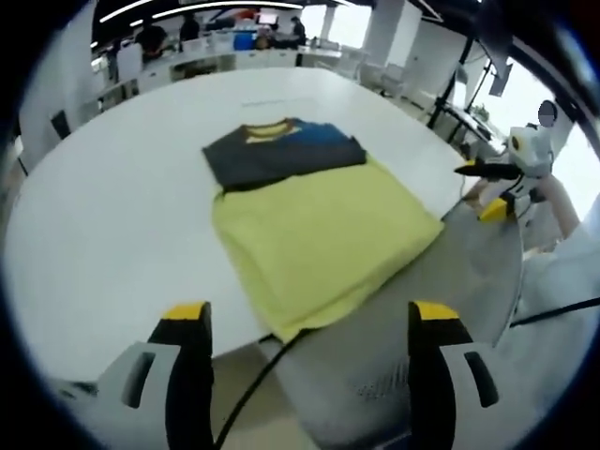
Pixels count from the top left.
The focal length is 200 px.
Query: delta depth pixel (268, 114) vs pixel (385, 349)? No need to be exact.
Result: About 29 centimeters
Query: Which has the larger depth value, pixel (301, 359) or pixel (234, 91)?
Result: Pixel (234, 91)
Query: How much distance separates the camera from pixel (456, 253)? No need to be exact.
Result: About 31 centimeters
